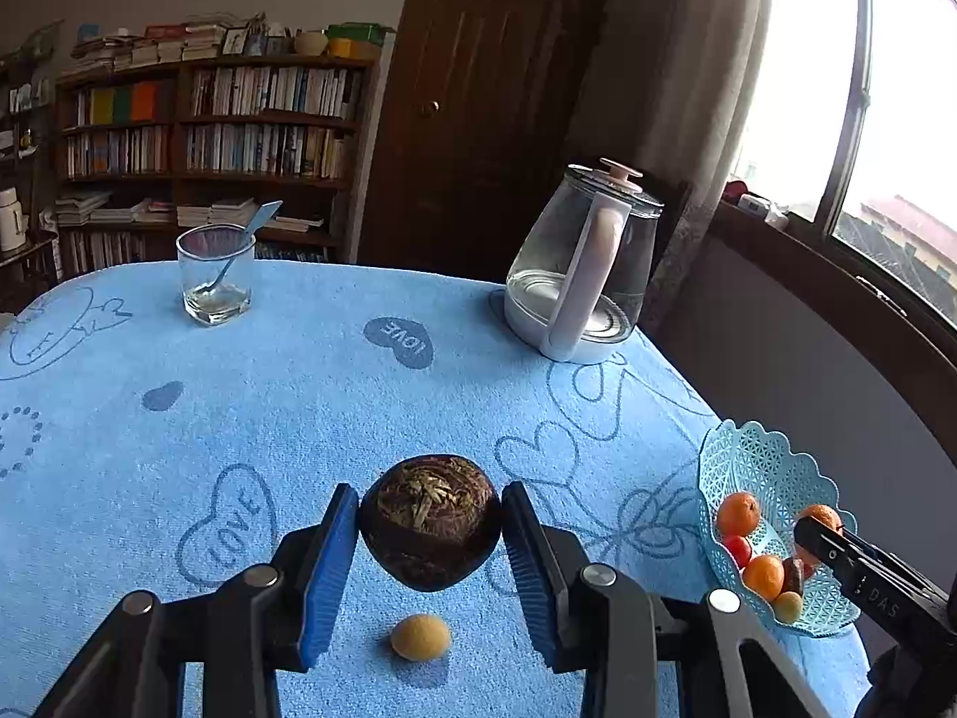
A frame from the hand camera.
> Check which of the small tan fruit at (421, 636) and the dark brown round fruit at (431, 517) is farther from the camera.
small tan fruit
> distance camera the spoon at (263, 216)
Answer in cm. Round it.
30
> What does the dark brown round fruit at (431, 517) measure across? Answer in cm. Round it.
4
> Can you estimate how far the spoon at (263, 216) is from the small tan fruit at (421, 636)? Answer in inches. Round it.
12
